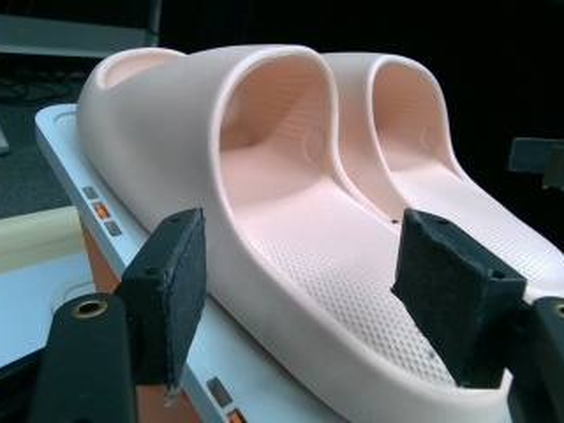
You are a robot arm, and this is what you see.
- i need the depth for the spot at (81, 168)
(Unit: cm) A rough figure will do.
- The depth is 19 centimeters.
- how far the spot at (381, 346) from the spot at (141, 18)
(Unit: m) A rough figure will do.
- Just about 2.12 meters.
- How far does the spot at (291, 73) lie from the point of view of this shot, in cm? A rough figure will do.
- About 19 centimeters.
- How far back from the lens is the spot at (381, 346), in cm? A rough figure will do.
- Roughly 12 centimeters.
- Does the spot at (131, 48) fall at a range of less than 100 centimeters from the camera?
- No
